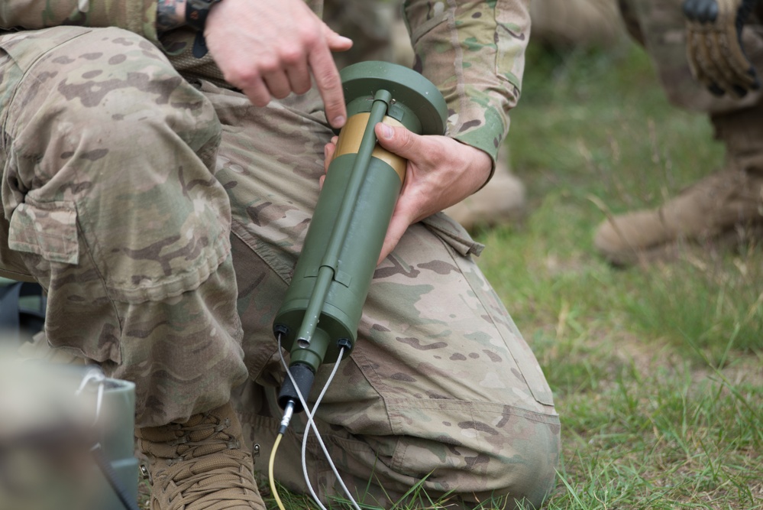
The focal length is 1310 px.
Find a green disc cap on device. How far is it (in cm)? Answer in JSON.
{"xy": [399, 90], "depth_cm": 130.4}
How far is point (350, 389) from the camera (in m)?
1.310
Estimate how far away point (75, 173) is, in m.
1.095
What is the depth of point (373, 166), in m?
1.257
